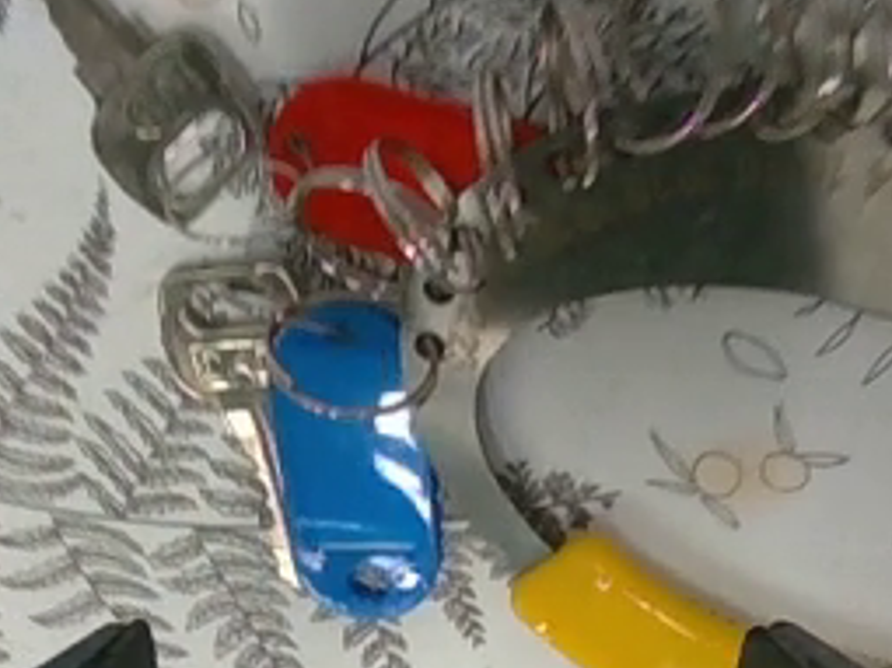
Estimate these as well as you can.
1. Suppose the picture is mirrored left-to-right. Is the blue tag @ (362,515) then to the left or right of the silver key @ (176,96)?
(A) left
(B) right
(A) left
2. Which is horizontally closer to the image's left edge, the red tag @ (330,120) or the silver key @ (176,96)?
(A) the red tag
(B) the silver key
(B) the silver key
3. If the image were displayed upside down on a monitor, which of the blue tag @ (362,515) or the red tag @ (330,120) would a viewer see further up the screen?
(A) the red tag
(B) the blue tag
(B) the blue tag
